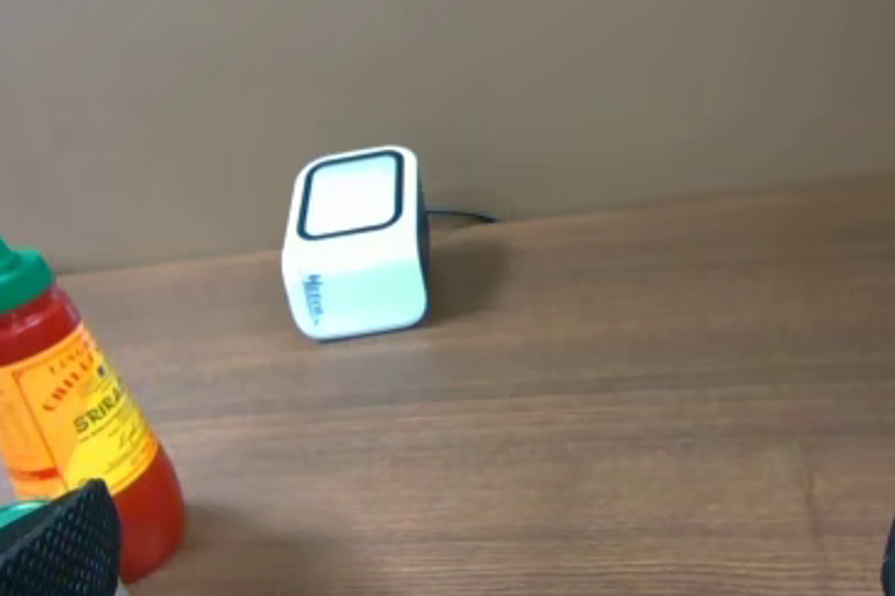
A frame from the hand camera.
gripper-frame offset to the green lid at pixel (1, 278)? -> 19.3 centimeters left, 6.8 centimeters down and 19.5 centimeters forward
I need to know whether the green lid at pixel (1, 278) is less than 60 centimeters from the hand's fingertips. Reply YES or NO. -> YES
